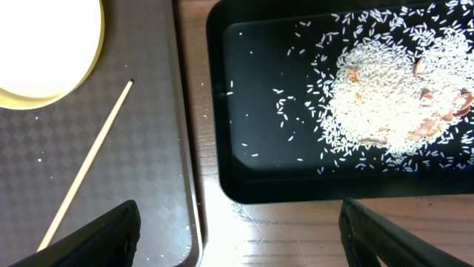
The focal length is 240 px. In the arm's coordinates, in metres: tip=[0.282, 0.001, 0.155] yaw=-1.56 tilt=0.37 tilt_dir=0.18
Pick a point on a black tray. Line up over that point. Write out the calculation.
Black tray: pixel (265, 178)
Going straight down, the gripper lands at: (245, 154)
Gap right in the image ≈ 0.021 m
Gap up in the image ≈ -0.026 m
Image right, in the arm's axes = (cos(yaw), sin(yaw)) = (cos(-1.56), sin(-1.56)) = (0.011, -1.000)
Image up, in the arm's axes = (-sin(yaw), cos(yaw)) = (1.000, 0.011)
Move = gap right × image right + gap up × image up = 0.021 × (0.011, -1.000) + (-0.026) × (1.000, 0.011) = (-0.026, -0.021) m
Goal = tip + move = (0.282, 0.001) + (-0.026, -0.021) = (0.256, -0.020) m
Length of the move = √((-0.026)² + (-0.021)²) = 0.033 m
Lined up already (within 0.02 m)? 0.033 ≥ 0.02, so no
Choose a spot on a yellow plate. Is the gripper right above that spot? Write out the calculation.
Yellow plate: pixel (52, 29)
Going straight down, the gripper lands at: (245, 154)
Gap right in the image ≈ -0.212 m
Gap up in the image ≈ 0.135 m
Image right, in the arm's axes = (cos(yaw), sin(yaw)) = (cos(-1.56), sin(-1.56)) = (0.011, -1.000)
Image up, in the arm's axes = (-sin(yaw), cos(yaw)) = (1.000, 0.011)
Move = gap right × image right + gap up × image up = -0.212 × (0.011, -1.000) + 0.135 × (1.000, 0.011) = (0.133, 0.213) m
Goal = tip + move = (0.282, 0.001) + (0.133, 0.213) = (0.415, 0.214) m
Length of the move = √(0.133² + 0.213²) = 0.251 m
Lined up (within 0.02 m)? 0.251 ≥ 0.02, so no
